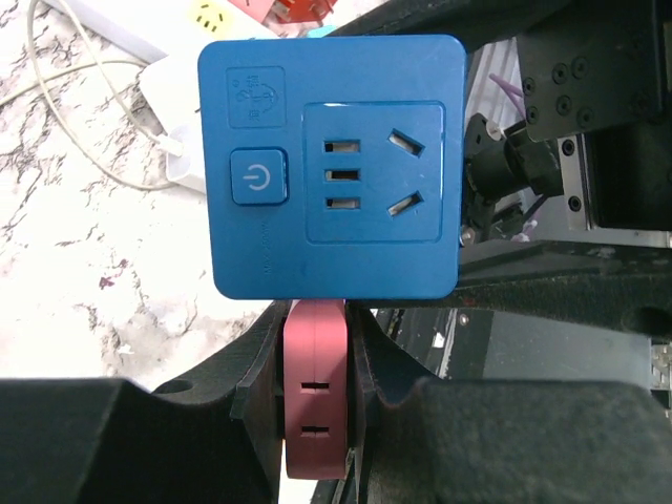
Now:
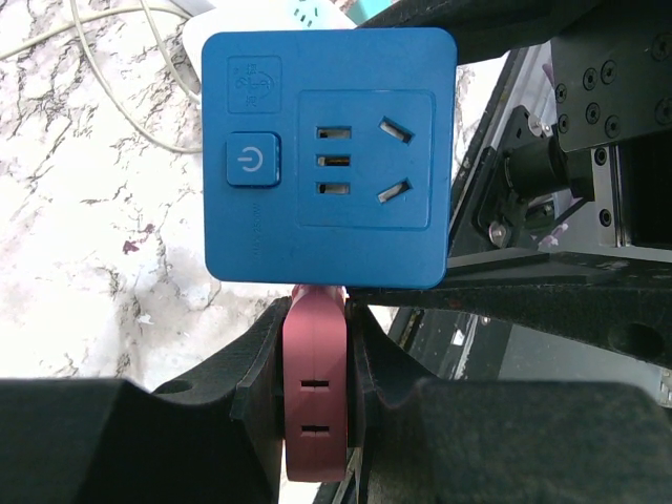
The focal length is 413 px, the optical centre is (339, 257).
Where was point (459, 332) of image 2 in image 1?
[439, 334]
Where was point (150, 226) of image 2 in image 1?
[124, 261]
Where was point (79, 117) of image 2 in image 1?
[48, 166]
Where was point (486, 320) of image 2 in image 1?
[464, 321]
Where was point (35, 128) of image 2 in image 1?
[7, 181]
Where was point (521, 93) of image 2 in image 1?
[477, 101]
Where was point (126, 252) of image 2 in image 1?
[102, 287]
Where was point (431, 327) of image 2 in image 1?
[409, 332]
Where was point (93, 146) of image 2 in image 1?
[64, 192]
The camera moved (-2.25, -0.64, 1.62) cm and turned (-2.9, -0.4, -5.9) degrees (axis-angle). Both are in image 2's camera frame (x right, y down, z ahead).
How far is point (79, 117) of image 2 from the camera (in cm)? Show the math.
In image 1: (48, 166)
Lens distortion: small
Corrected for the turn = (48, 166) rotated by (2.9, 0.4, 5.9) degrees = (60, 115)
Disparity in x = 60 - 79 = -19 px
Pixels from centre = 60 - 339 = -279 px
Depth = (focal length * move right - pixels from centre * move ahead) / disparity = (413 * (-2.25) - (-279) * 1.62) / (-19) = (-929.25 - (-451.98)) / (-19) = -477.27 / (-19) = 25.1 cm
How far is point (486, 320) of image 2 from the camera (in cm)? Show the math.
In image 1: (464, 321)
Lens distortion: small
Corrected for the turn = (464, 321) rotated by (2.9, 0.4, 5.9) degrees = (460, 312)
Disparity in x = 460 - 486 = -26 px
Pixels from centre = 460 - 339 = 121 px
Depth = (focal length * move right - pixels from centre * move ahead) / disparity = (413 * (-2.25) - 121 * 1.62) / (-26) = (-929.25 - 196.02) / (-26) = -1125.27 / (-26) = 43.3 cm
